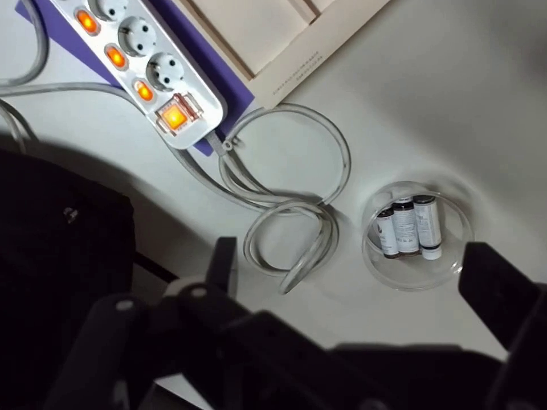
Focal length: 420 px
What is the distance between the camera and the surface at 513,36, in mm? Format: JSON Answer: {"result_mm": 443}
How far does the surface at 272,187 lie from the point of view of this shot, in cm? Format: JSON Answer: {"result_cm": 50.9}
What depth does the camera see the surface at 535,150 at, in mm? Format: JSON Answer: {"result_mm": 482}
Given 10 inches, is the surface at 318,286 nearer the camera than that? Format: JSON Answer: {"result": false}
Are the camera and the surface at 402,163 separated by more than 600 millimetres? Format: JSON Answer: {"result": false}
